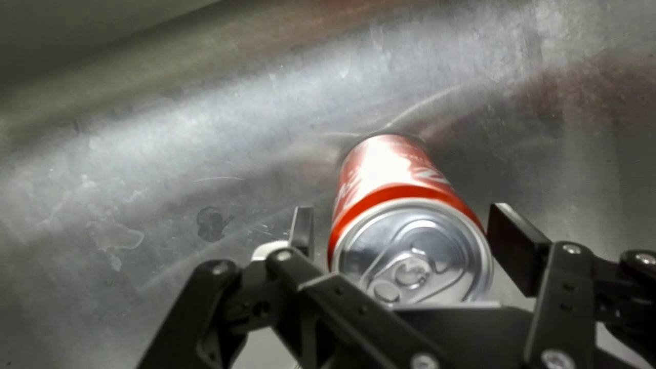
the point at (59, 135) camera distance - 0.221 m
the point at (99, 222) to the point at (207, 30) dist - 0.135 m
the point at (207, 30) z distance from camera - 0.201 m
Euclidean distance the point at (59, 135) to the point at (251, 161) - 0.114 m
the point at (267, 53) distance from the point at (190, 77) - 0.046 m
